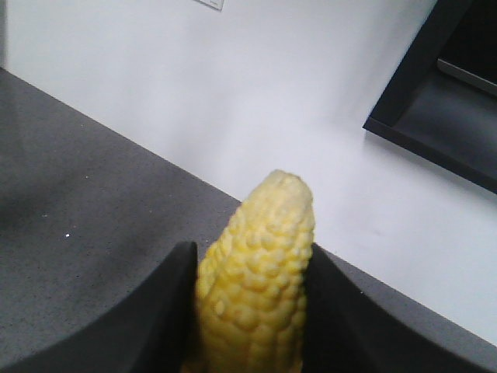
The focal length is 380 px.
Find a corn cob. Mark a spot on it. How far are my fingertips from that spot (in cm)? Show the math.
Where the fingertips would meet: pixel (246, 271), depth ≈ 12.0 cm
Corn cob: pixel (251, 302), depth ≈ 10.0 cm
Ahead = object depth − fingertip depth = 10.0 − 12.0 = -2.0 cm
Right of the fingertips ≈ 0.1 cm
Down from the fingertips ≈ 0.3 cm
Distance = √(ahead² + right² + down²) = √((-2.0)² + 0.1² + 0.3²) = 2.0 cm
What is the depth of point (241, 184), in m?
0.790
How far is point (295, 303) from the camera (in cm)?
10.7
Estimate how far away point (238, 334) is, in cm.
9.7
